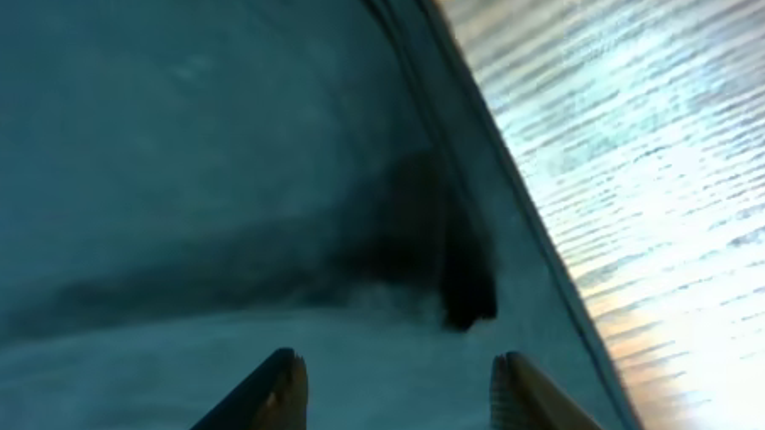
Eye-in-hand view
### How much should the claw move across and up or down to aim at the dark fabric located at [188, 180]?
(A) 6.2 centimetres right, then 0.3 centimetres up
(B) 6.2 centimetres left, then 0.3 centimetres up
B

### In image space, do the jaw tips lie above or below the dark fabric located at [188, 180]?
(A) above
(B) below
B

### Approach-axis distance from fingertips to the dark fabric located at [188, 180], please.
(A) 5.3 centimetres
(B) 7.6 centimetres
B

